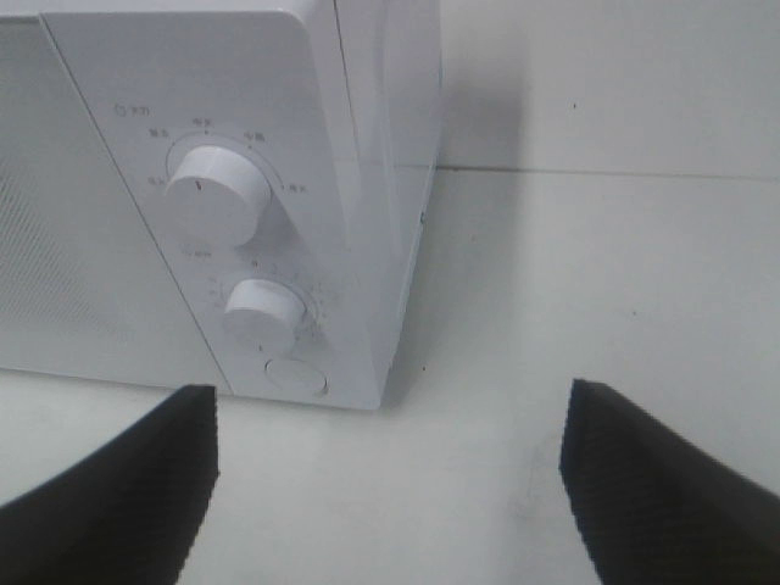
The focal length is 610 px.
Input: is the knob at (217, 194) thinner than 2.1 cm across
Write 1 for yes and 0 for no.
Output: 0
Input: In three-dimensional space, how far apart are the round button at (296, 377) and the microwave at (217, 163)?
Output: 16.1 cm
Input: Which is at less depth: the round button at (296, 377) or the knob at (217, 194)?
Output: the knob
